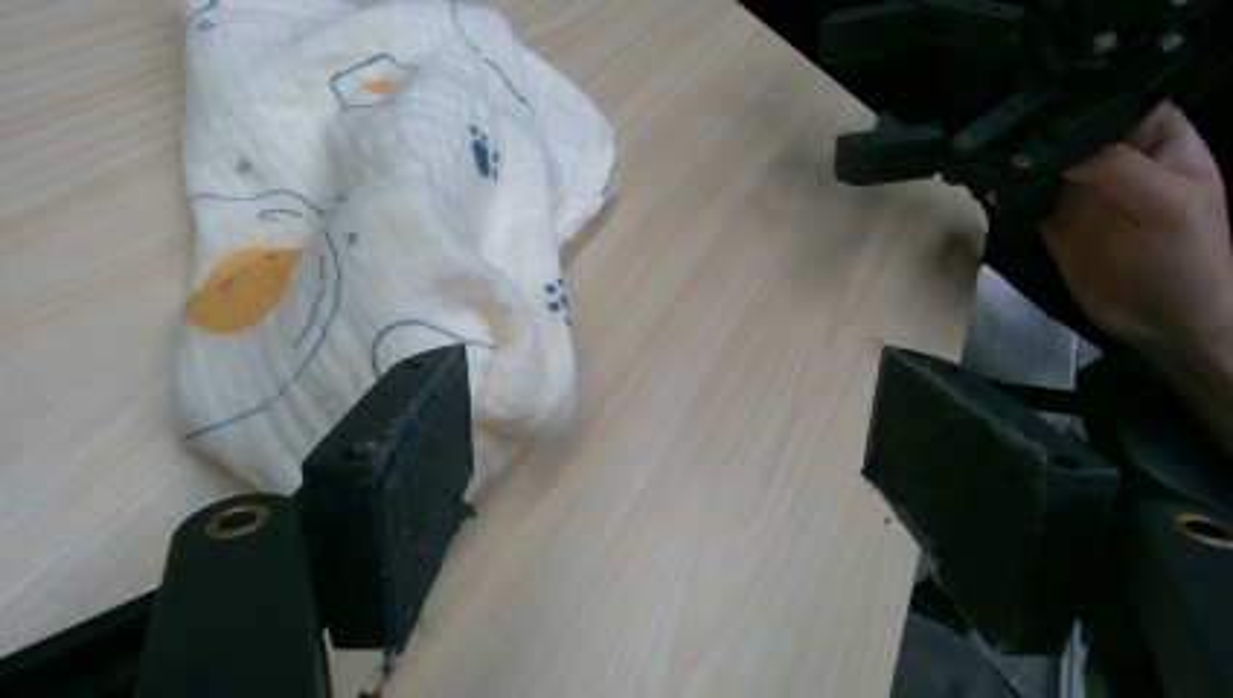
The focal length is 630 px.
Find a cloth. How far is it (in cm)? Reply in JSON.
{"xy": [379, 219], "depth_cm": 15.9}
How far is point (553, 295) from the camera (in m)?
0.19
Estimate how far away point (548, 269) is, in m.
0.20
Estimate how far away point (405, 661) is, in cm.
15.7
